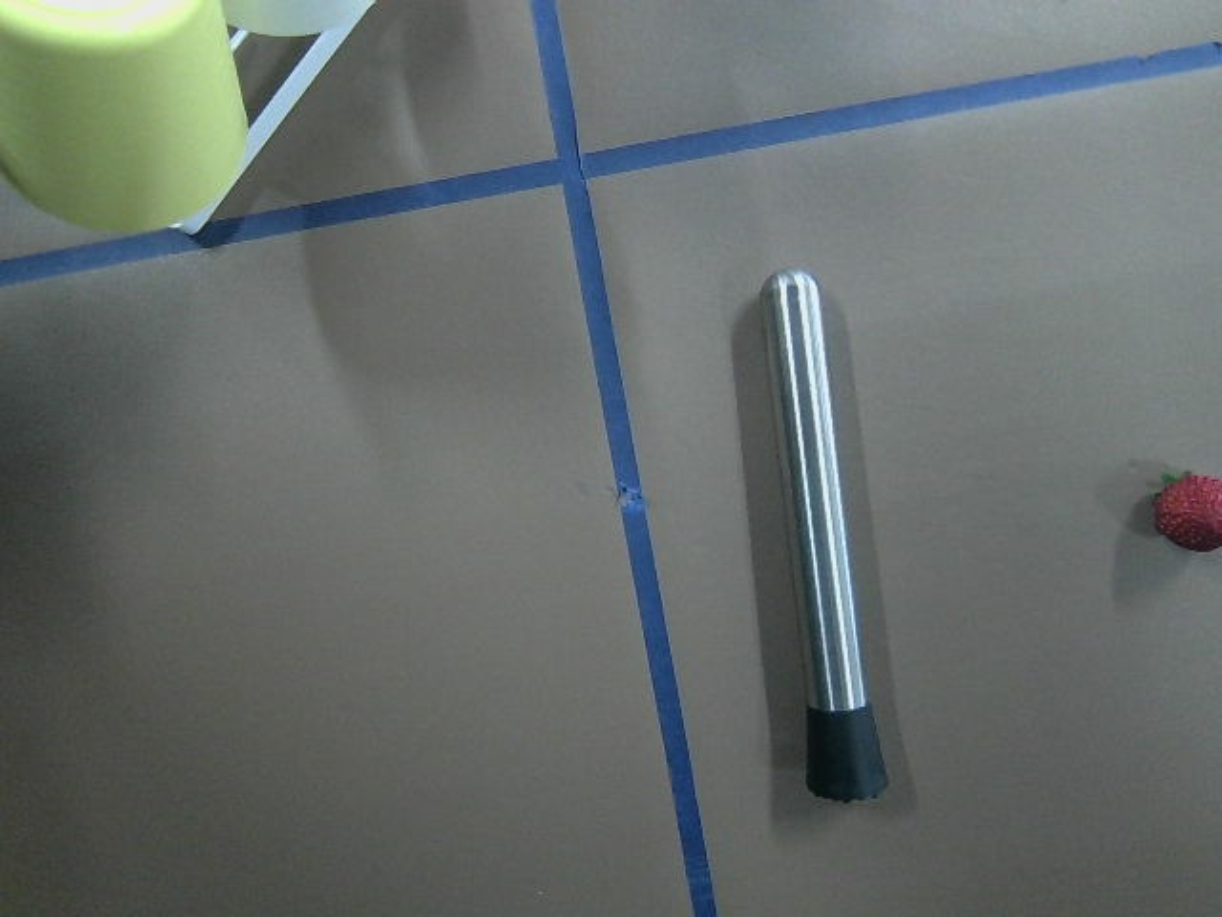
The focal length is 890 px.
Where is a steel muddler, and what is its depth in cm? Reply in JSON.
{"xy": [821, 554], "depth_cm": 35.0}
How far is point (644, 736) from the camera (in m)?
0.37
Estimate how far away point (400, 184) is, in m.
0.36
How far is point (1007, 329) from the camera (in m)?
0.36
